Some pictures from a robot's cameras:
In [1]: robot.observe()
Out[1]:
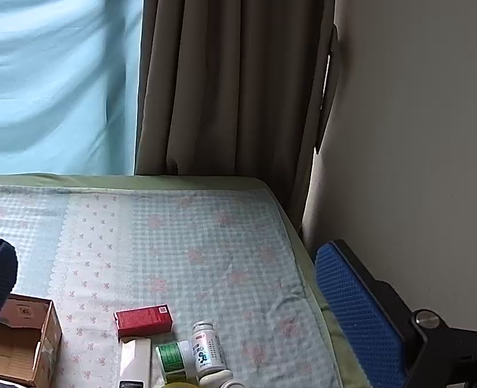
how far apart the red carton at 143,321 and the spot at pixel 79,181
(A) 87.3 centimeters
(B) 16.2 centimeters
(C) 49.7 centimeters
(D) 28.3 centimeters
C
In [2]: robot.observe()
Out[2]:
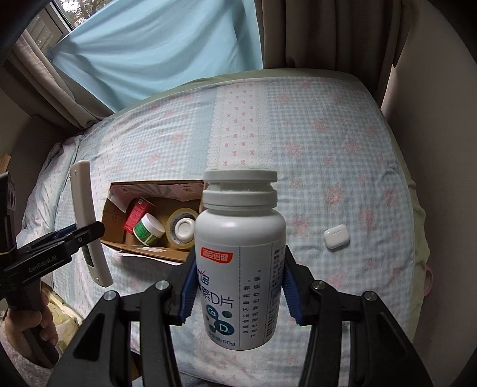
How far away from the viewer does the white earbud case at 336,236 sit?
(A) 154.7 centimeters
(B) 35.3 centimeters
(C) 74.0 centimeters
B
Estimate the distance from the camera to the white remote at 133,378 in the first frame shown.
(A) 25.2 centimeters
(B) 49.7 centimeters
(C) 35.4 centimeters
B
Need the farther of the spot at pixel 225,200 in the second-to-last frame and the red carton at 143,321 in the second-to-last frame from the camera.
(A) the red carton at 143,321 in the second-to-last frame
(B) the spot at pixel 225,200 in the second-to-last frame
B
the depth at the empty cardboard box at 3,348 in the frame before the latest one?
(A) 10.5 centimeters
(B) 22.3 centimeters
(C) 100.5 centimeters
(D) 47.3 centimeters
D
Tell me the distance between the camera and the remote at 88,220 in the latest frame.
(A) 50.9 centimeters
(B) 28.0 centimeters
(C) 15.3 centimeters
C
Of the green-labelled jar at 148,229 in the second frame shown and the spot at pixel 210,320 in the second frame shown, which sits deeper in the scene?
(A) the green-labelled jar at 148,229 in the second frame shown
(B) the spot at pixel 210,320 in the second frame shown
A
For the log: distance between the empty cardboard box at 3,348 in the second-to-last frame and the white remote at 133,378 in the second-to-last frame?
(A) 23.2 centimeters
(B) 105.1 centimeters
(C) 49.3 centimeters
A
